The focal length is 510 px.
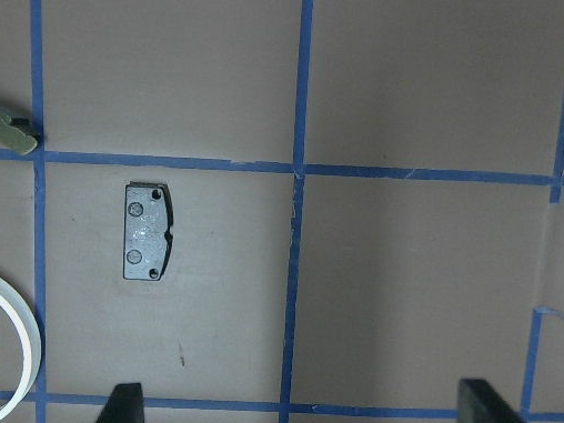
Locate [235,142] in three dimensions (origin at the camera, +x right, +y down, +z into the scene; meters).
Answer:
(-0.043, -0.064, 0.473)

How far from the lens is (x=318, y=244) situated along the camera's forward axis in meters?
0.493

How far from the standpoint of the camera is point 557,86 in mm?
481

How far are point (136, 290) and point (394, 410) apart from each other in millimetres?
284

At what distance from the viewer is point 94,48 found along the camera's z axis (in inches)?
17.81

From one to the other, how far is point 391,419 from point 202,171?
31.1 cm

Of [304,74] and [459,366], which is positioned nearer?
[304,74]

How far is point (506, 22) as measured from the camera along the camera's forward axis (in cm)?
47.0

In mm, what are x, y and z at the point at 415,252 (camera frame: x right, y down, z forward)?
(127, 39, 499)

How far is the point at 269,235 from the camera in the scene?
0.489 m

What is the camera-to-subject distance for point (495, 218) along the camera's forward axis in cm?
49.8

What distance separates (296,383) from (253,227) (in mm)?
164

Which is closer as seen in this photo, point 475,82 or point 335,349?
point 475,82

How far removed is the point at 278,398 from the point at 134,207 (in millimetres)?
236

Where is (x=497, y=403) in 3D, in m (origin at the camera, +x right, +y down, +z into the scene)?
(0.053, 0.048, 0.131)

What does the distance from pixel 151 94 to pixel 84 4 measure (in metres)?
0.096

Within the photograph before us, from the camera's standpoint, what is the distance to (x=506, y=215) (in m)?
0.498

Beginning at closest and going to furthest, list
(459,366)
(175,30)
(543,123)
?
(175,30) < (543,123) < (459,366)

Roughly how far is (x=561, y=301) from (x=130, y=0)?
0.494 m

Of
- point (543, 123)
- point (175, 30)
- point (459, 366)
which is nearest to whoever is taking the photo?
point (175, 30)

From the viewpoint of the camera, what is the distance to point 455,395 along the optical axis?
1.723ft

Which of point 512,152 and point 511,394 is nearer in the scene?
point 512,152

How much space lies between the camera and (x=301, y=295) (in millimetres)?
500
